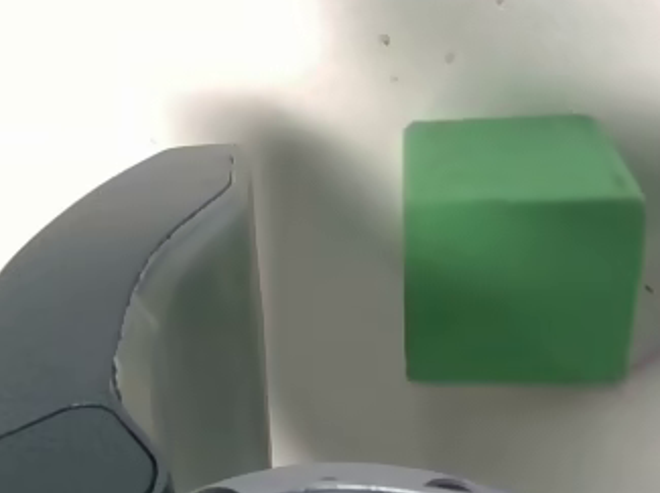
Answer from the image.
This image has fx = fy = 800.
1. What does the green cube measure across? In cm, please. Leave out the unit.
4.0
2. Give the depth of the green cube relative to the camera. In cm, please. Leave out the unit.
13.8
